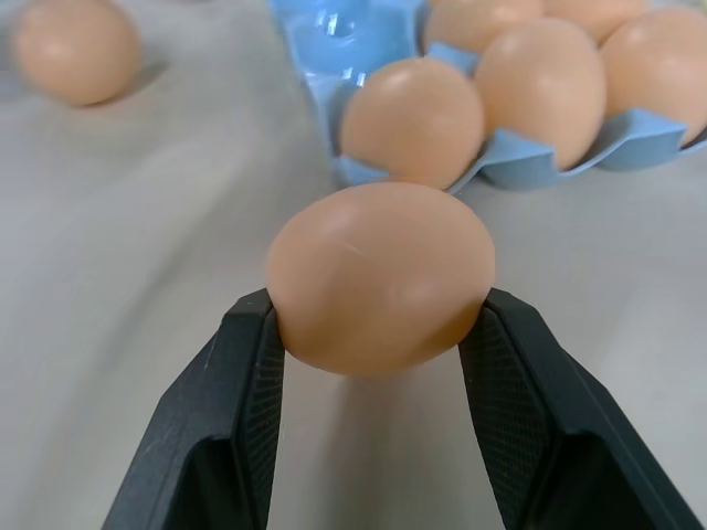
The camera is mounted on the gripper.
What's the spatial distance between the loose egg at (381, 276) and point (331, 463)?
Approximately 4.7 cm.
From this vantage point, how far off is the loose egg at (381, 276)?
Around 7.7 cm.
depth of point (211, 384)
The depth is 6.3 cm.
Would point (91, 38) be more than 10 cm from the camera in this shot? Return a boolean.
True
